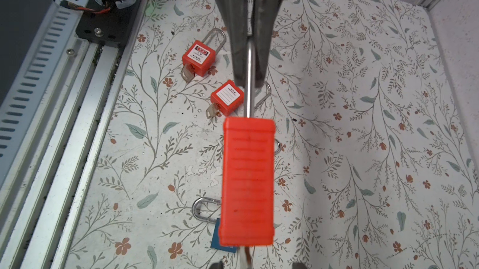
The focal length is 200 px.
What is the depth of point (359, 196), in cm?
35.4
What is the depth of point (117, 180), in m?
0.28
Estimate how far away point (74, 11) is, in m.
0.34
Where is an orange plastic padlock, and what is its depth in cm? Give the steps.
Position in the image: (199, 57)
Edges: (190, 47), (213, 62)
Span in pixels = √((213 − 190)² + (62 − 47)²) = 27 px
Physical span ≈ 4.4 cm
Distance = focal length × physical span / span in pixels = 200 × 4.4 / 27 = 32.6 cm
